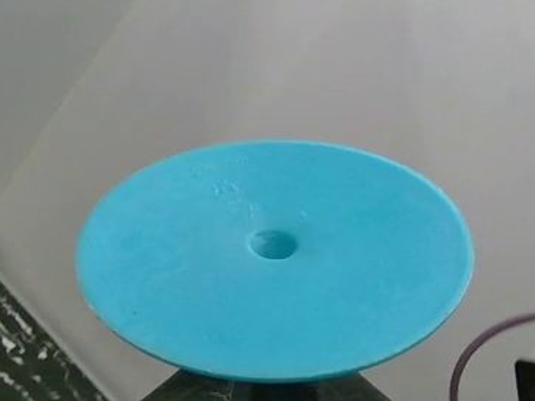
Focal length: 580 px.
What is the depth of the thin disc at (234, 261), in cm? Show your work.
Physical size ≈ 7.0 cm
Opposite edges: (76, 261), (472, 261)
Size in pixels = 472 − 76 = 396 px
Depth = focal length × physical size / size in pixels = 580 × 7.0 / 396 = 10.3 cm
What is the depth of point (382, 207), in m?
0.116
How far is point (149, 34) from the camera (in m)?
0.785
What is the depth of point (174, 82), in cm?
77.6
